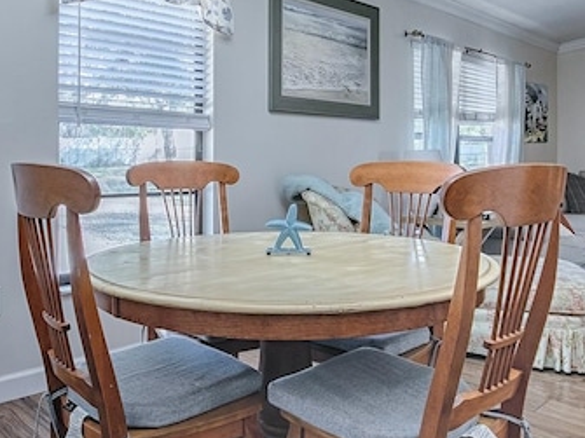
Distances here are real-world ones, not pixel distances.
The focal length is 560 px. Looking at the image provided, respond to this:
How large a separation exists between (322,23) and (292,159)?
37.1 inches

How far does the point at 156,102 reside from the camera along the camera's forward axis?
2.80m

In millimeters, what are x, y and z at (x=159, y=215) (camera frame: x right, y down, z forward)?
(-733, -25, 3068)

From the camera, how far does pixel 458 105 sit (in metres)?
5.01

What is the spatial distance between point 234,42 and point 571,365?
238 cm

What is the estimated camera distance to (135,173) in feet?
6.80

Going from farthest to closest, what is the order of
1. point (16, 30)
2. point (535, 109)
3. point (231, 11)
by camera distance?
point (535, 109) → point (231, 11) → point (16, 30)

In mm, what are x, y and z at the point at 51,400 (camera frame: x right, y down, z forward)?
(-596, 444, 1401)

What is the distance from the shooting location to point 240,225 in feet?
10.6

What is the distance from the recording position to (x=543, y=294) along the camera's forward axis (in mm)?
1273

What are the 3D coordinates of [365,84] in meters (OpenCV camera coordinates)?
(0.52, -0.98, 4.04)

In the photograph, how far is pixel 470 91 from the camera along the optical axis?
5.23 m

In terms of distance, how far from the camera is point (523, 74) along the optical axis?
228 inches

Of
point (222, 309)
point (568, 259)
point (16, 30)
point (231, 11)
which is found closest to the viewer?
point (222, 309)

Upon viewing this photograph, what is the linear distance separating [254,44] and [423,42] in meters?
1.84

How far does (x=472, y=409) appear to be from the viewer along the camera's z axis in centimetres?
117

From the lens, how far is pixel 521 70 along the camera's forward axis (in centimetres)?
576

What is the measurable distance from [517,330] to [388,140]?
3230 mm

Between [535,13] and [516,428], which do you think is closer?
[516,428]

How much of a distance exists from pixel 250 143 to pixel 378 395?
2168 millimetres

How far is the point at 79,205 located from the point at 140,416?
48cm

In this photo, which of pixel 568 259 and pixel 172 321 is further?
pixel 568 259
